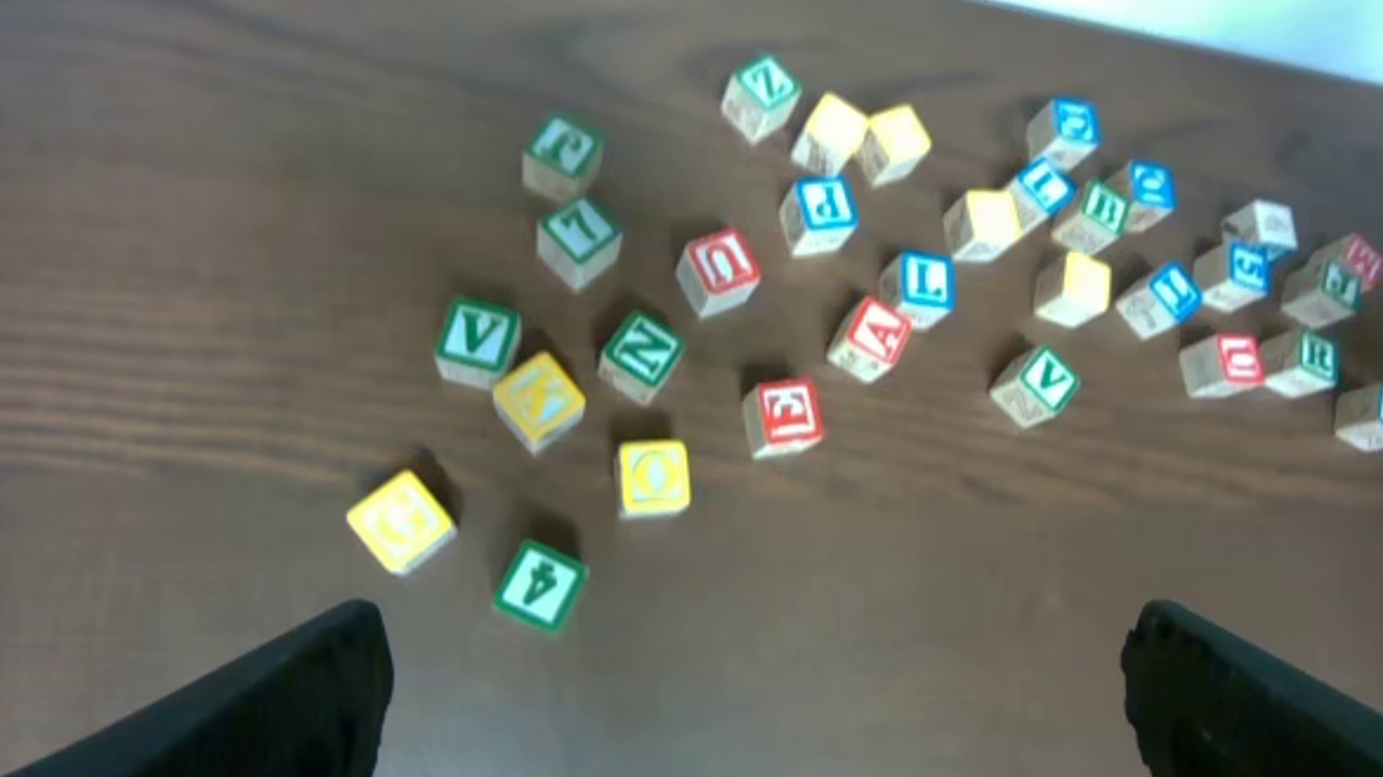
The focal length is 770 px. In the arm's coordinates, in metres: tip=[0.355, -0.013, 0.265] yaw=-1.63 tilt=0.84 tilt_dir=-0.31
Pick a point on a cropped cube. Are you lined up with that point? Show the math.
Cropped cube: pixel (560, 168)
Where the gripper would land if lowered vertically: (580, 647)
Gap right in the image ≈ -0.031 m
Gap up in the image ≈ 0.221 m
Image right, in the arm's axes = (cos(yaw), sin(yaw)) = (cos(-1.63), sin(-1.63)) = (-0.059, -0.998)
Image up, in the arm's axes = (-sin(yaw), cos(yaw)) = (0.998, -0.059)
Move = gap right * image right + gap up * image up = -0.031 * (-0.059, -0.998) + 0.221 * (0.998, -0.059) = (0.222, 0.018) m
Target = tip + move = (0.355, -0.013) + (0.222, 0.018) = (0.577, 0.005) m
Distance to move = sqrt(0.222^2 + 0.018^2) = 0.223 m
Lined up (within 0.02 m)? 0.223 >= 0.02, so no
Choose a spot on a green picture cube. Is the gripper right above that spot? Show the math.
Green picture cube: pixel (539, 593)
Where the gripper would land if lowered vertically: (580, 647)
Gap right in the image ≈ -0.020 m
Gap up in the image ≈ 0.020 m
Image right, in the arm's axes = (cos(yaw), sin(yaw)) = (cos(-1.63), sin(-1.63)) = (-0.059, -0.998)
Image up, in the arm's axes = (-sin(yaw), cos(yaw)) = (0.998, -0.059)
Move = gap right * image right + gap up * image up = -0.020 * (-0.059, -0.998) + 0.020 * (0.998, -0.059) = (0.021, 0.019) m
Target = tip + move = (0.355, -0.013) + (0.021, 0.019) = (0.376, 0.006) m
Distance to move = sqrt(0.021^2 + 0.019^2) = 0.028 m
Lined up (within 0.02 m)? 0.028 >= 0.02, so no
